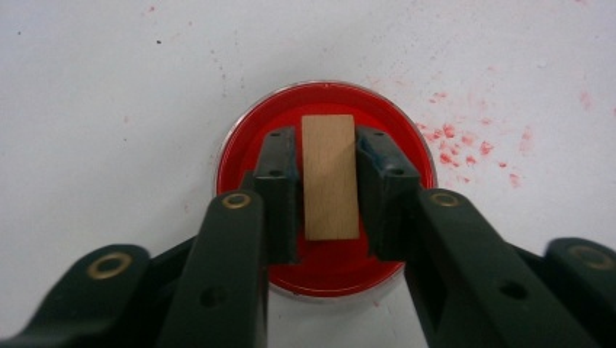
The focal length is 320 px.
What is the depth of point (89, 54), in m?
0.135
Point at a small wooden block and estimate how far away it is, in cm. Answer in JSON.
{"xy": [327, 129], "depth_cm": 9.8}
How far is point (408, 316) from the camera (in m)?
0.117
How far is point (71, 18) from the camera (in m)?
0.138
